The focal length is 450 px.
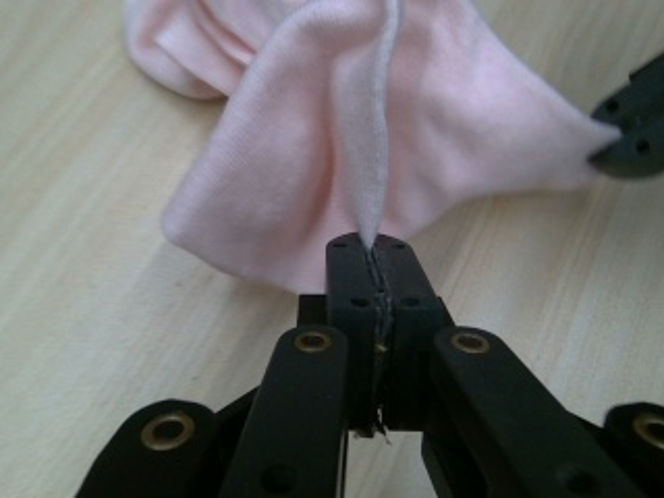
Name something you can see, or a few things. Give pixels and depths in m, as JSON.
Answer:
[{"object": "pink cloth", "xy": [467, 115], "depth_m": 0.119}]

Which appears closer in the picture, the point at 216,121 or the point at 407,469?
the point at 407,469

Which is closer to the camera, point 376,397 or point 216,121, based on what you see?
point 376,397

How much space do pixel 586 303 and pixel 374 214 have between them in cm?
8.2

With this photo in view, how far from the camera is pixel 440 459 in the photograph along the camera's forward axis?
0.072 meters

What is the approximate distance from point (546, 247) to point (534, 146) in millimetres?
47

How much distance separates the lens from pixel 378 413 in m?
0.081

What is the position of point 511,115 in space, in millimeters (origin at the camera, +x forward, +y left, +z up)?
(117, -47, 35)

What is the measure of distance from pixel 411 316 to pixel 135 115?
0.130 meters

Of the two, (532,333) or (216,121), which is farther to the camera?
(216,121)

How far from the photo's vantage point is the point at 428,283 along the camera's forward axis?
0.085 meters

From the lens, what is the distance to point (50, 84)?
0.162 m

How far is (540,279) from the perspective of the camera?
142 millimetres

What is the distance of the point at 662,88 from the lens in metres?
0.110

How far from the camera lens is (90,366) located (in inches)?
5.08

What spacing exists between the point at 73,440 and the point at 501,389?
117mm

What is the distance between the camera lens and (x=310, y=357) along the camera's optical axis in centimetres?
6.8

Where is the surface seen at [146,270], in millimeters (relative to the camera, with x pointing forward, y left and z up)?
(139, 58, -7)
